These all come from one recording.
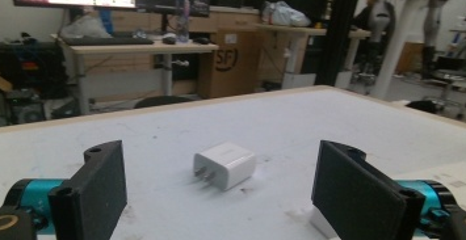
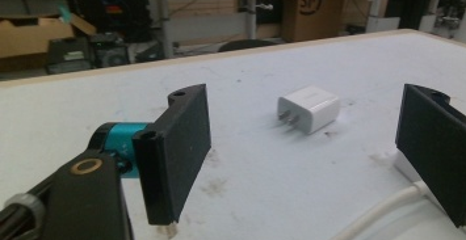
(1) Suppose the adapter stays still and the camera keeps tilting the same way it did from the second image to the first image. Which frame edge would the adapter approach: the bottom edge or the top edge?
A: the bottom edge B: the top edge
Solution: A
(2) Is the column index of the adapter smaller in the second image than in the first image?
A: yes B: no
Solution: B
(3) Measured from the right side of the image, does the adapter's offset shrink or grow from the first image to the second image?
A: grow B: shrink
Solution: B
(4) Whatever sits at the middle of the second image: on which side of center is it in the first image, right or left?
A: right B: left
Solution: B
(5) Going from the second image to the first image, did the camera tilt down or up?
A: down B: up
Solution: B
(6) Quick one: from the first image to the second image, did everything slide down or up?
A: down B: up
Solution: B
